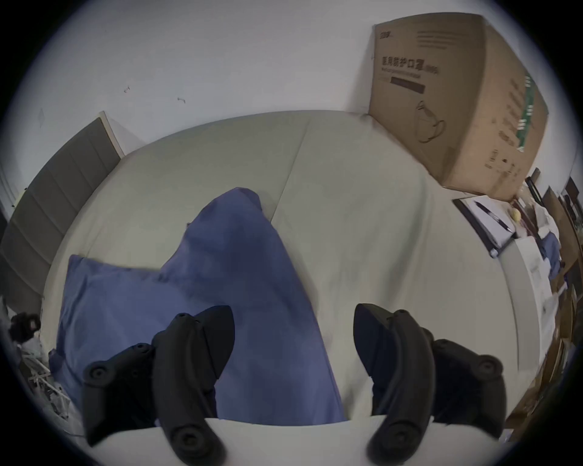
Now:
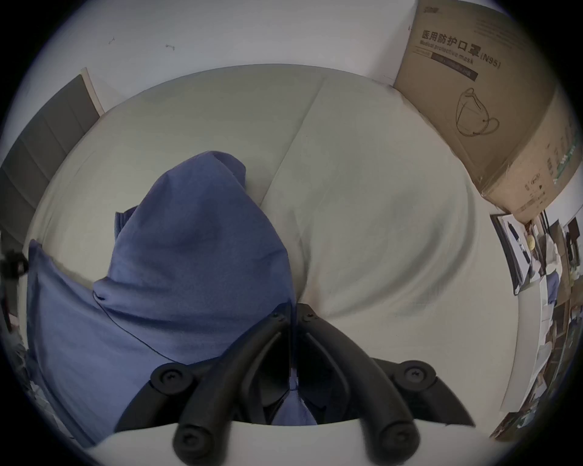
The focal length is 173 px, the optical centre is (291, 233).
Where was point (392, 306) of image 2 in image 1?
[349, 257]
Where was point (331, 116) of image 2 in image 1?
[311, 157]
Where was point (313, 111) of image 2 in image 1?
[299, 155]
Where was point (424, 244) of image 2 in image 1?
[372, 224]
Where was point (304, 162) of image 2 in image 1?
[294, 191]
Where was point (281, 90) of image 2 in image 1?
[276, 140]
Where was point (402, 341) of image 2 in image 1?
[359, 277]
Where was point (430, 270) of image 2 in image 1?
[377, 238]
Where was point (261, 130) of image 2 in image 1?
[267, 174]
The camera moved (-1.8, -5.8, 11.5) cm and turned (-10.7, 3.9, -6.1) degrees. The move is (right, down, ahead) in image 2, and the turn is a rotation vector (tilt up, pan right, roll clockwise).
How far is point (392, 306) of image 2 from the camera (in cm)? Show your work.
In image 1: (349, 257)
Lens distortion: too large to triangulate
Estimated depth ≈ 10.8 cm
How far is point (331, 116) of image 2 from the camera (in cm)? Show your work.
In image 1: (311, 157)
Lens distortion: too large to triangulate
Estimated depth ≈ 22.0 cm
